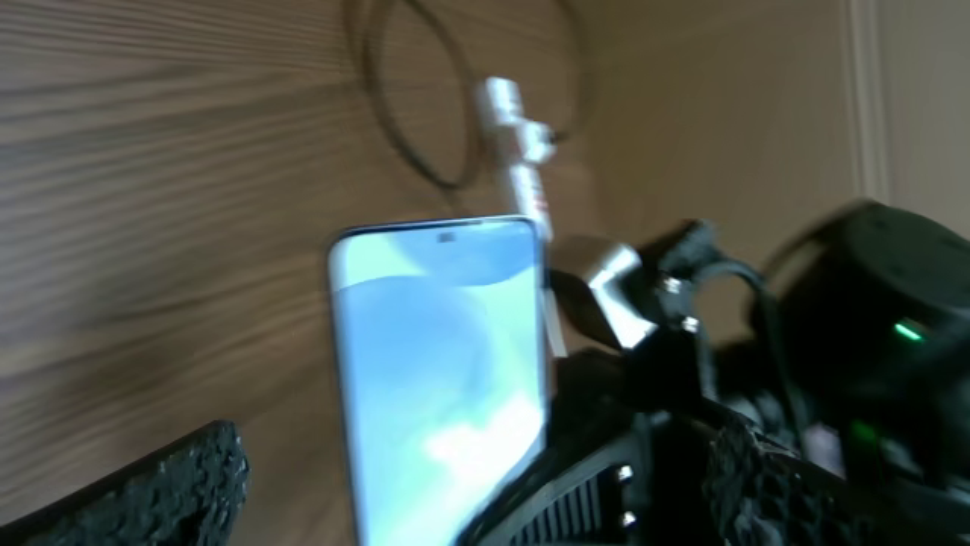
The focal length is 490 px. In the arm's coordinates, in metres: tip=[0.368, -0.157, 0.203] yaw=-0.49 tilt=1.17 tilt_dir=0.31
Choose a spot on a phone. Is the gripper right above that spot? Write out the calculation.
Phone: at (435, 281)
Spot straight below the gripper: (38, 421)
Offset right in the picture ≈ 0.041 m
Offset up in the picture ≈ 0.048 m
Picture right, in the arm's axes = (cos(yaw), sin(yaw)) = (cos(-0.49), sin(-0.49)) = (0.882, -0.471)
Picture up, in the arm's axes = (-sin(yaw), cos(yaw)) = (0.471, 0.882)
Move = offset right × picture right + offset up × picture up = 0.041 × (0.882, -0.471) + 0.048 × (0.471, 0.882) = (0.059, 0.023) m
New position = tip + move = (0.368, -0.157) + (0.059, 0.023) = (0.427, -0.134) m
Length of the move = √(0.059² + 0.023²) = 0.063 m
Lined up (within 0.02 m)? 0.063 ≥ 0.02, so no
